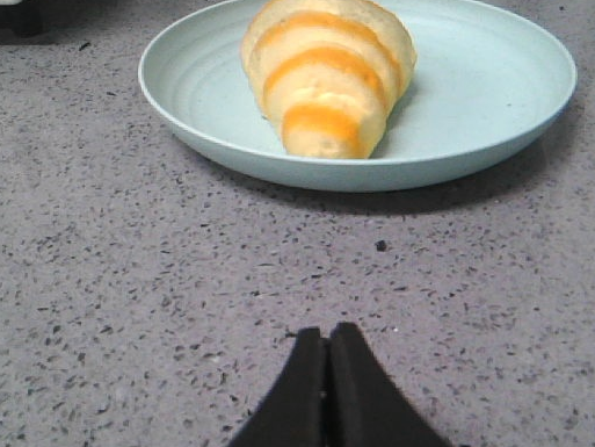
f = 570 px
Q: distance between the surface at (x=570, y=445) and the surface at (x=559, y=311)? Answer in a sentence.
From the surface at (x=570, y=445) to the surface at (x=559, y=311) it is 46 millimeters.

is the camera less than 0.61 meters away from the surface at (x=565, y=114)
Yes.

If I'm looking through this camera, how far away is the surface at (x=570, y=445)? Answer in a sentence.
The surface at (x=570, y=445) has a depth from the camera of 141 millimeters.

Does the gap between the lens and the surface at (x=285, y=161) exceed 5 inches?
Yes.

